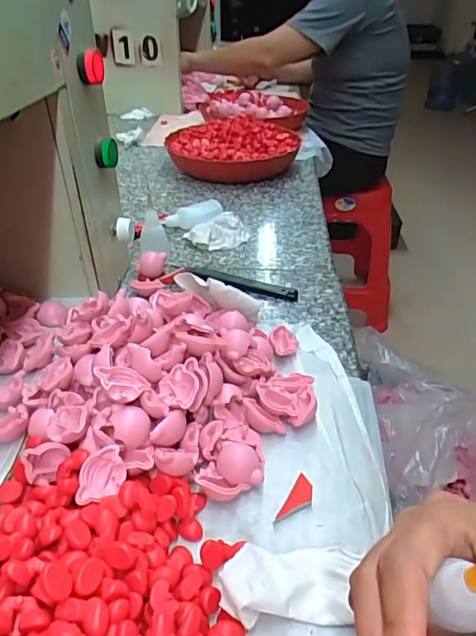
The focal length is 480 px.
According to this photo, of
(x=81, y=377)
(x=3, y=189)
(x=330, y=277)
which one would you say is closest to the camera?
(x=81, y=377)

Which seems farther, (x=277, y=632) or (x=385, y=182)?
(x=385, y=182)

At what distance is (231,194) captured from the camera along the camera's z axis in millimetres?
803

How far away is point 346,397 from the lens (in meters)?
0.396

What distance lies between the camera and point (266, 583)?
258 mm

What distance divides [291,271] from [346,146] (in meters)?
1.006

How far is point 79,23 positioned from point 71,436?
1.142 ft

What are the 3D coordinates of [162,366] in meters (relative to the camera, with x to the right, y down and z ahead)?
(-0.055, 0.035, 0.351)

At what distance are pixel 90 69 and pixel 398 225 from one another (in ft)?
6.779

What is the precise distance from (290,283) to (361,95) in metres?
0.981

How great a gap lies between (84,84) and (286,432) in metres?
0.342

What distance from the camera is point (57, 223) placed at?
46.0cm

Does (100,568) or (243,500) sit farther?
(243,500)

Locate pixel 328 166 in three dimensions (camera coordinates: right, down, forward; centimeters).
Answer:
(19.7, -32.8, 104.9)

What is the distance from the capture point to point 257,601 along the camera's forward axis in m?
0.250

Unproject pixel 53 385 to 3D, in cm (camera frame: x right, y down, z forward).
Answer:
(-13.5, 4.9, 35.3)

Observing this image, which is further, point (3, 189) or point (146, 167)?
point (146, 167)

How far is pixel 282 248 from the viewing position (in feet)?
2.097

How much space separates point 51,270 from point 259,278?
0.228 metres

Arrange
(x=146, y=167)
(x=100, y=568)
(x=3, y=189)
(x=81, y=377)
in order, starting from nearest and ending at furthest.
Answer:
(x=100, y=568), (x=81, y=377), (x=3, y=189), (x=146, y=167)

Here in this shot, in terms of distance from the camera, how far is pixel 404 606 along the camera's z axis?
0.165 meters

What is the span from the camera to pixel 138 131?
1062 millimetres

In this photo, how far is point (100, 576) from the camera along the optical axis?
0.241m
